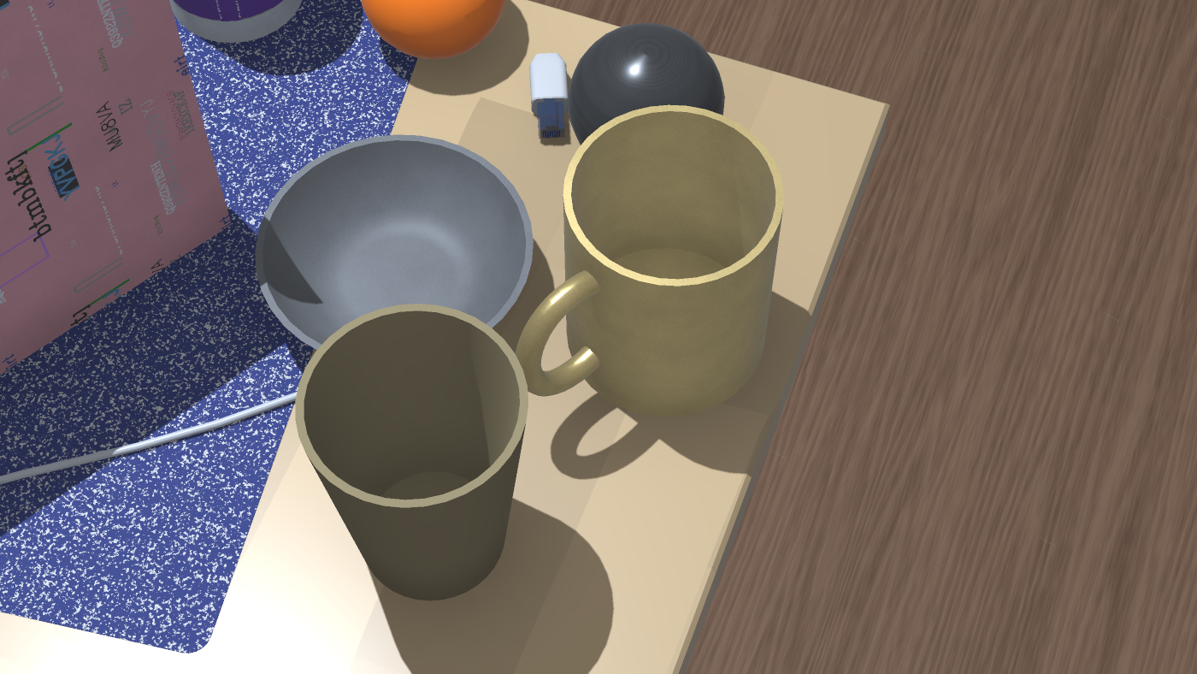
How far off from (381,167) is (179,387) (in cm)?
12.6

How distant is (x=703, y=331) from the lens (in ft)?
2.483

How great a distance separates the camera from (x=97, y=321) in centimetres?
83.4

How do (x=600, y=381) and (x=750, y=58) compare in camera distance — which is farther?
(x=750, y=58)

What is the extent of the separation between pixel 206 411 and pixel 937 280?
4.141ft

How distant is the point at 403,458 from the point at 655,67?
0.190 meters

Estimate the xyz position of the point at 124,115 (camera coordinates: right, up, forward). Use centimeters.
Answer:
(-18.0, 8.4, 76.1)

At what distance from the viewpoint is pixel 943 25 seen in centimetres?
213.7

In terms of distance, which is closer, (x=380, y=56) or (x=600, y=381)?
(x=600, y=381)

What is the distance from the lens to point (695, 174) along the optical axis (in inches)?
31.48

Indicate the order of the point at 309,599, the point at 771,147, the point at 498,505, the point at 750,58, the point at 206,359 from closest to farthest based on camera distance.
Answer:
1. the point at 498,505
2. the point at 309,599
3. the point at 206,359
4. the point at 771,147
5. the point at 750,58

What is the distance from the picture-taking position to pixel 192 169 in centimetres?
81.3

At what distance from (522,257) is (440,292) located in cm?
4.3

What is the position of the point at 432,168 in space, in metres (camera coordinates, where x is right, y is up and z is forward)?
(-0.070, 0.071, 0.848)

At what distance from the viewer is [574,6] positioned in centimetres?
215.0

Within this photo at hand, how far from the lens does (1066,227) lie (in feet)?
6.570

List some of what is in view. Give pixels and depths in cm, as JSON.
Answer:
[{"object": "mug", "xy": [665, 226], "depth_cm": 83.4}, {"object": "cup", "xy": [417, 439], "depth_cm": 77.5}]

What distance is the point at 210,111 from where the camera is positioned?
2.920 ft
